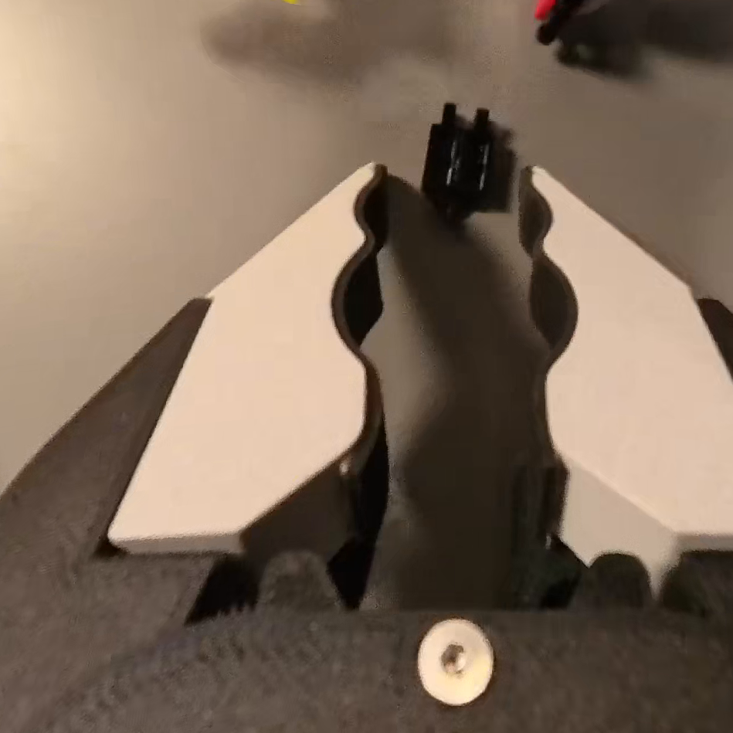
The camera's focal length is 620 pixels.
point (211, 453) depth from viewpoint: 3.1 inches
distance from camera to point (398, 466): 6.1 inches
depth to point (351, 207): 4.5 inches
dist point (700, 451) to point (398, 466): 3.5 inches
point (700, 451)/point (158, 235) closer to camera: point (700, 451)
